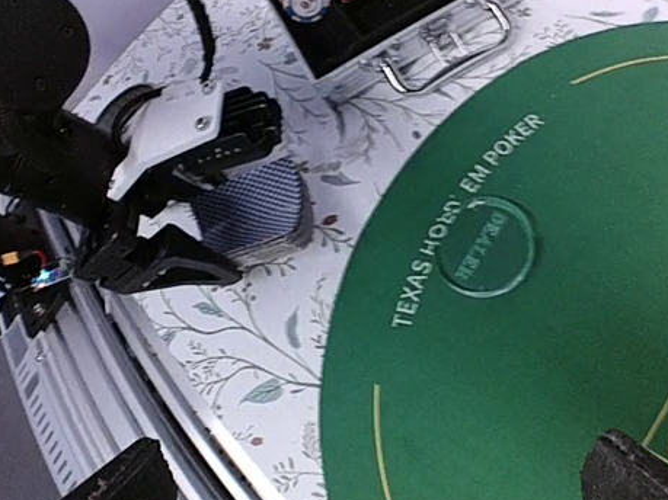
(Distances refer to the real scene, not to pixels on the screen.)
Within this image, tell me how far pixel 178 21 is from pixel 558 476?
0.596m

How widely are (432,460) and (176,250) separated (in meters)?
0.179

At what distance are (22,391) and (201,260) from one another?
0.995 ft

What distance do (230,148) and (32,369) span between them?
354 millimetres

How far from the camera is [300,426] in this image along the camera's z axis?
29.2 cm

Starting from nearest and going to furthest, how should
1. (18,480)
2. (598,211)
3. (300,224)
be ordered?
(598,211), (300,224), (18,480)

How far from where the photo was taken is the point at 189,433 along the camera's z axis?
339 mm

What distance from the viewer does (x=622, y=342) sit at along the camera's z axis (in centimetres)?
23.0

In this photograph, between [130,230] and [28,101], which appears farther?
[130,230]

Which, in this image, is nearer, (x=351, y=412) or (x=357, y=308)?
(x=351, y=412)

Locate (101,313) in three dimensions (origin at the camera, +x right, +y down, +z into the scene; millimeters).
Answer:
(-207, 58, 407)

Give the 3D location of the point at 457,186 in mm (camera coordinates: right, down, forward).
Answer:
(78, -40, 306)

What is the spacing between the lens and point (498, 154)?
0.301 m

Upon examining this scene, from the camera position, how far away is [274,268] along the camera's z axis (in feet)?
1.125

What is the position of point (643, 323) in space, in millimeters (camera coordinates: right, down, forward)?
(164, 42, 227)

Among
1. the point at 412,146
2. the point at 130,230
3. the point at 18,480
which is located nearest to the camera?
the point at 130,230

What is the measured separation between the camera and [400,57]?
13.94 inches

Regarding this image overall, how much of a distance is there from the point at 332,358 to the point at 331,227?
90 mm

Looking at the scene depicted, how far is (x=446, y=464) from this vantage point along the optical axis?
24.7 centimetres

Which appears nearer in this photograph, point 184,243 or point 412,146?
point 184,243

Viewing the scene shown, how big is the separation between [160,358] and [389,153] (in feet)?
0.750

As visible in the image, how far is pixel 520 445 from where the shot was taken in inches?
9.22

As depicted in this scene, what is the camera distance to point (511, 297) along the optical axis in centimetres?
26.6
